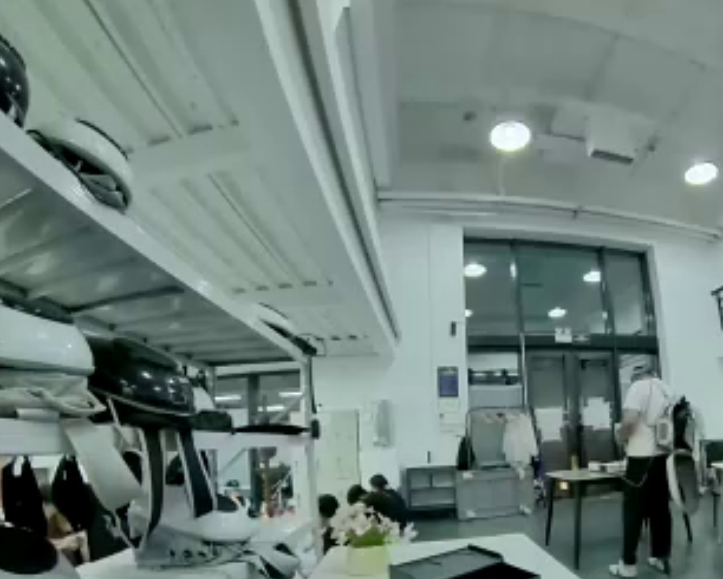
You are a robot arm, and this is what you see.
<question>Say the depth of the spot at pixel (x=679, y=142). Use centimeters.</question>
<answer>418.2</answer>
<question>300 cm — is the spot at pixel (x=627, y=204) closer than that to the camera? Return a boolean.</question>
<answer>False</answer>
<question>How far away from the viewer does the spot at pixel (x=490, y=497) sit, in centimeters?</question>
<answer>398.4</answer>
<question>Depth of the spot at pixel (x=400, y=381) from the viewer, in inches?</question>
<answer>202.8</answer>
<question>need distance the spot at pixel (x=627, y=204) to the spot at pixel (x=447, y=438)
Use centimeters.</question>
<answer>520.8</answer>
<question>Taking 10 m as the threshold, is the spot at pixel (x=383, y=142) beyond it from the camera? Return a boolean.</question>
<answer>False</answer>
